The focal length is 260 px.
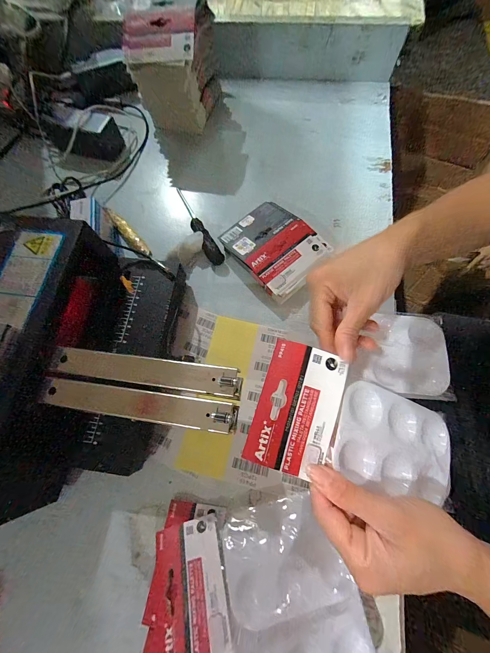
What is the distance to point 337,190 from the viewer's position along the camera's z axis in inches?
17.10

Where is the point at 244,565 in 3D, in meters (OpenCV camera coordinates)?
(0.000, 0.232, 0.250)

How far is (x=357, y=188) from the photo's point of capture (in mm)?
436

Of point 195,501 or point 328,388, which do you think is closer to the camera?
point 328,388

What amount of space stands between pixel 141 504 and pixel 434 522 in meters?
0.289

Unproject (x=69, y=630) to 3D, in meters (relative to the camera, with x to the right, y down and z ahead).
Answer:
(-0.179, 0.310, 0.263)

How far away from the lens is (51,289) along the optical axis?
0.274 metres

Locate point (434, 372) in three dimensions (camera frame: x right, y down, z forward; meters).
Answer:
(0.199, 0.049, 0.270)

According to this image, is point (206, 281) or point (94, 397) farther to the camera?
point (206, 281)

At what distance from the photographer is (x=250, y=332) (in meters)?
0.362

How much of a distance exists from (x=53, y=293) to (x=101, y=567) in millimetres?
300

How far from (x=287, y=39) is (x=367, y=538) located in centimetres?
73.2

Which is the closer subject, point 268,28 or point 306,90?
point 268,28

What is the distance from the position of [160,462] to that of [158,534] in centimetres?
6.9

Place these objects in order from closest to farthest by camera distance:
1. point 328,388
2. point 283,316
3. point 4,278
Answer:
point 328,388 < point 4,278 < point 283,316

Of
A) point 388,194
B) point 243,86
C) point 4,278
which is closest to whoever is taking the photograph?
point 4,278

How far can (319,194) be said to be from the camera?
1.422 feet

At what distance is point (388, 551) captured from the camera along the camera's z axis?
0.162 meters

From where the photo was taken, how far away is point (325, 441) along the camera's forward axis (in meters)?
0.205

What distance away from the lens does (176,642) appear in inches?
8.63

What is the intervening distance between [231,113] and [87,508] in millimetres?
680

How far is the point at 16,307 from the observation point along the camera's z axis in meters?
0.255

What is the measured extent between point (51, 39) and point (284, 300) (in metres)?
0.670
